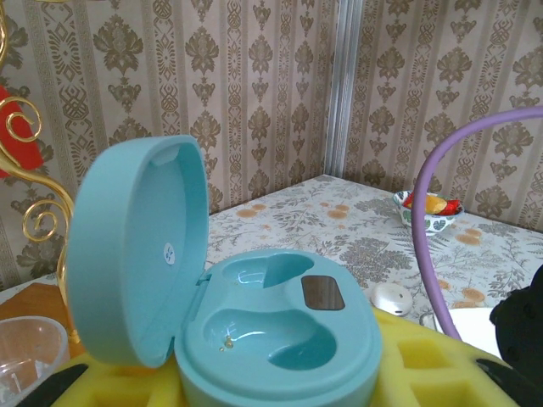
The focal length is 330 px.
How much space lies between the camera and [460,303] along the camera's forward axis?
42.5cm

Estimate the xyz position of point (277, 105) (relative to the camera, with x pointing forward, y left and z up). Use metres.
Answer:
(0.729, -0.008, 0.217)

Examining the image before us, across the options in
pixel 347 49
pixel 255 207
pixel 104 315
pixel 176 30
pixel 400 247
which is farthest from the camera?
pixel 347 49

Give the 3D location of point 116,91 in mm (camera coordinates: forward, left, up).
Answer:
(467, 225, 160)

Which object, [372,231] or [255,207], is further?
[255,207]

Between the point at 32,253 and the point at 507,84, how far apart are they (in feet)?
2.847

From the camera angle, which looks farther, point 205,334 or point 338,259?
point 338,259

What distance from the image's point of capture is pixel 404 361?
0.220 feet

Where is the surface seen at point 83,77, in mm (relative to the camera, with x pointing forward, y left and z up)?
(431, 251, 167)

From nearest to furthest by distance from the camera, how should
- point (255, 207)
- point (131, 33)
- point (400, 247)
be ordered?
point (131, 33)
point (400, 247)
point (255, 207)

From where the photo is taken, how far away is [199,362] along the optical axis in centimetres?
5.3

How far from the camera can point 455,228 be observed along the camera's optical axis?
24.90 inches

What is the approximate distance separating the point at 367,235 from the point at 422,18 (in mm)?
502

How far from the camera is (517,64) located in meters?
0.627

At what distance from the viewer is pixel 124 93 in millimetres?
476

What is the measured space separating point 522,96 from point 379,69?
30.5 centimetres

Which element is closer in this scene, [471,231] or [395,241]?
[395,241]

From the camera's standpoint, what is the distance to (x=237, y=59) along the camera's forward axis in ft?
2.006

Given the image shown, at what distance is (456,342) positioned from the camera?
67 millimetres

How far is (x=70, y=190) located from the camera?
0.456 m

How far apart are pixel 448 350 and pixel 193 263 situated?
6.3cm

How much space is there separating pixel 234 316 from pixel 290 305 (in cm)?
1.2

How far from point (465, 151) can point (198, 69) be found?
1.927 ft
